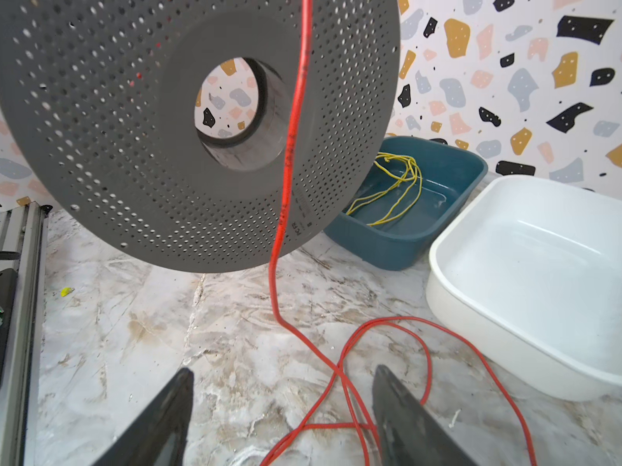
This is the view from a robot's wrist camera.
Moving the white bin at x=544, y=285 which way, left or right, would make it less off-centre in the picture?
left
Which way, left or right, is the correct direction to pan the camera to centre the grey spool at x=176, y=195?
left
Would a gripper entering from the right border of the photo reach the white bin at x=544, y=285 sooner than one entering from the left border?
yes
